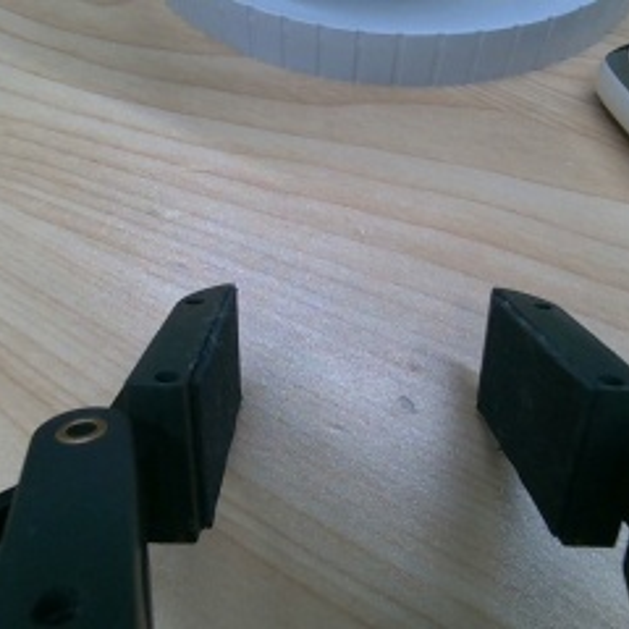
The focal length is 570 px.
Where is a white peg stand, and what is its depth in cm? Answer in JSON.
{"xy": [383, 43], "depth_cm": 14.3}
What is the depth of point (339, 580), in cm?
9.3
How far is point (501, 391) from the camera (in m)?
0.088
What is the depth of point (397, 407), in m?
0.108
